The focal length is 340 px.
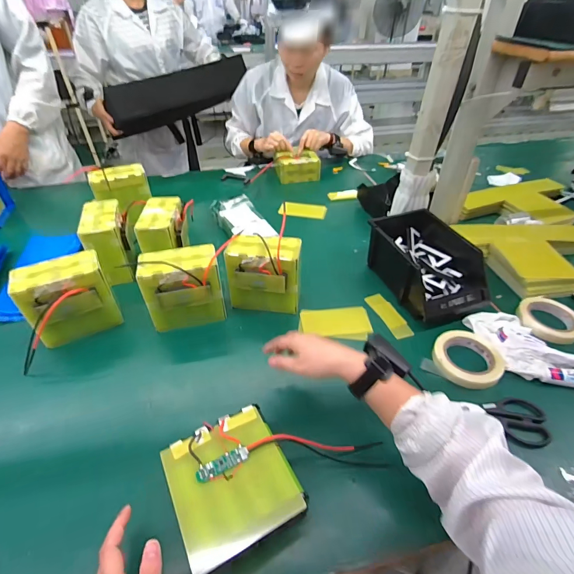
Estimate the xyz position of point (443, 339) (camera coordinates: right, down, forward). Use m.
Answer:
(0.296, 0.099, 0.646)

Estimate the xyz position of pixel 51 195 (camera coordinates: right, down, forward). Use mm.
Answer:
(-887, -346, 1287)

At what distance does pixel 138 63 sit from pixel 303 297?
131.5 centimetres

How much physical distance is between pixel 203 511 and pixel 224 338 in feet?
1.12

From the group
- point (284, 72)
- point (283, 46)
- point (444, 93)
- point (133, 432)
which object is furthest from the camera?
point (284, 72)

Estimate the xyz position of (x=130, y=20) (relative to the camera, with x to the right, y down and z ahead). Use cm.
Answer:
(-62.4, -106.6, 136.4)

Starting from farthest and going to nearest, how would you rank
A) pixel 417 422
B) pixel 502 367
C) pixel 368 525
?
pixel 502 367
pixel 368 525
pixel 417 422

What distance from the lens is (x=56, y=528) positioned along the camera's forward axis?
0.44 metres

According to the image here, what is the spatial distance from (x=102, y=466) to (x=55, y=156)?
116.1 centimetres

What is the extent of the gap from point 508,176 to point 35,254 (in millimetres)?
1460

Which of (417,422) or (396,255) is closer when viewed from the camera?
(417,422)

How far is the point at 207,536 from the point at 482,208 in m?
1.15

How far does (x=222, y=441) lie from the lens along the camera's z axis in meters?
0.45

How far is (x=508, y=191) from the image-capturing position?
1.13 m

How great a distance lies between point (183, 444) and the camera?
44.3 cm

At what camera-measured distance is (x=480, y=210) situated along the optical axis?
1.10 meters

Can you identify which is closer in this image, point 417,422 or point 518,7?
point 417,422

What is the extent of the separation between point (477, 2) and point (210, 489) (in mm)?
842

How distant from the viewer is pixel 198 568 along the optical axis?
351 millimetres

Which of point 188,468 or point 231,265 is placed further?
point 231,265

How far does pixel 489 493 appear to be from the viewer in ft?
1.12

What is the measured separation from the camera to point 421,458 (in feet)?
1.31

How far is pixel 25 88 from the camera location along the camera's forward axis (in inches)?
42.56
